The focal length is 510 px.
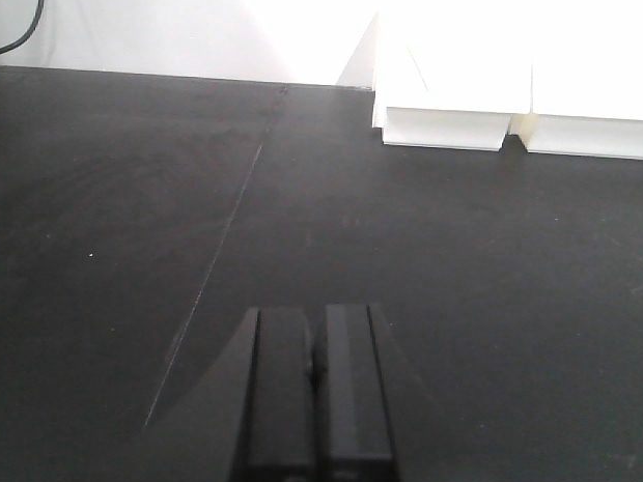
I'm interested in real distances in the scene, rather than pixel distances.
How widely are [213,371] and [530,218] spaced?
0.420m

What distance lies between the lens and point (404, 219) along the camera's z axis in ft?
1.460

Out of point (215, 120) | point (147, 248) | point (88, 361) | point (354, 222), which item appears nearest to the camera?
point (88, 361)

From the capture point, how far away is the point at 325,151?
552 millimetres

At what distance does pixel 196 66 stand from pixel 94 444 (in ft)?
2.007

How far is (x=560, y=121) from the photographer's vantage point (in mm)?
535

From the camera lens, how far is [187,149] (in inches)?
21.34

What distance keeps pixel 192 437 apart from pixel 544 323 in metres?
0.324

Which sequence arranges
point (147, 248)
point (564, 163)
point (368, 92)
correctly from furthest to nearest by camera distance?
point (368, 92), point (564, 163), point (147, 248)

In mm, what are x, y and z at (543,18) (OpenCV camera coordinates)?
(290, -292, 664)

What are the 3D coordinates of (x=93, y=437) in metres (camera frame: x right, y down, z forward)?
(-0.116, 0.100, 0.266)

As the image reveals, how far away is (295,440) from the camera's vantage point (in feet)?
0.251

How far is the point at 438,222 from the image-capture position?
1.457 ft

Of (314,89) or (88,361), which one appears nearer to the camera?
(88,361)

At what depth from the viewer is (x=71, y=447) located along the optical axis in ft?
0.857

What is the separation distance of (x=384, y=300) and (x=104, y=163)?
32.5 cm

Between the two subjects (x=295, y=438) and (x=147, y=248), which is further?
(x=147, y=248)

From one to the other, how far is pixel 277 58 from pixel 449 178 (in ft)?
1.191

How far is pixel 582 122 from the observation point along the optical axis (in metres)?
0.533

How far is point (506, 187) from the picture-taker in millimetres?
499

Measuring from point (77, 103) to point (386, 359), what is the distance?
66.1cm

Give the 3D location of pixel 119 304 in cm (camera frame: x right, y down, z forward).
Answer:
(-13.5, 4.2, 34.5)
